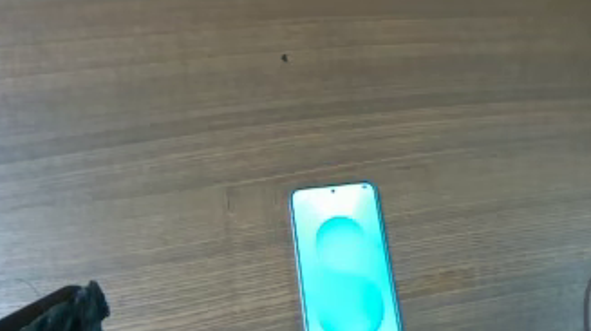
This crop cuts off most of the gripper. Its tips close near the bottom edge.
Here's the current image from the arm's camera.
Prompt: the phone near (351, 317) less than 810 millimeters from the end effector fingertips
(Y/N)
Response: Y.

